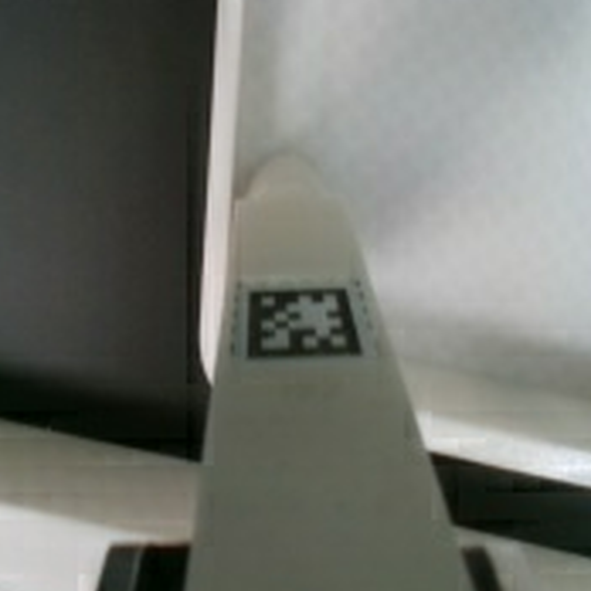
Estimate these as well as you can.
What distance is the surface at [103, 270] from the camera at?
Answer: Estimated at 18.5 cm.
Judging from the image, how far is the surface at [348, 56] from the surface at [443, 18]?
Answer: Straight line: 3.1 cm.
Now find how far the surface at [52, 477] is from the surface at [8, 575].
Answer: It's about 2.2 cm.
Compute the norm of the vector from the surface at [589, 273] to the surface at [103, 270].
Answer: 17.0 cm
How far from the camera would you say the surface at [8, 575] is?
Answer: Somewhere near 17.0 cm.
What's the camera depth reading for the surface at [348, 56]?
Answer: About 17.4 cm from the camera.
